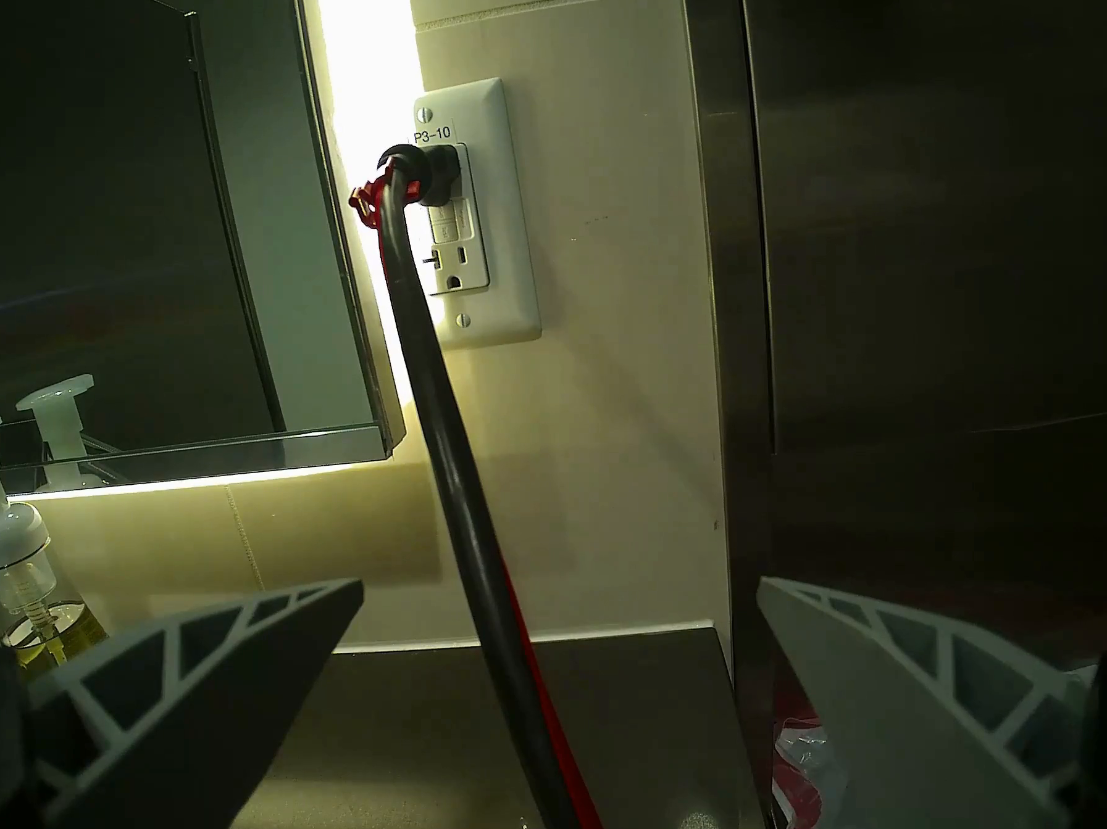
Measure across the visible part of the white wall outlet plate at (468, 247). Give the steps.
Actual size ~ 12.1 cm
Edge pixels: (445, 89), (486, 345)
Apparent size = sqrt((486 - 445)**2 + (345 - 89)**2) = 259 px
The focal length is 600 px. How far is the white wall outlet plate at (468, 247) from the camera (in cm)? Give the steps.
Depth = focal length * actual size / apparent size = 600 * 12.1 / 259 = 28.0 cm
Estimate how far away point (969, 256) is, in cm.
27.3
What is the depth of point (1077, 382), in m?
0.290
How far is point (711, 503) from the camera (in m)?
0.323
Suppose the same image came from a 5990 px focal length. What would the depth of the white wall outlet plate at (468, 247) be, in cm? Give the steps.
Depth = focal length * actual size / apparent size = 5990 * 12.1 / 259 = 279.8 cm
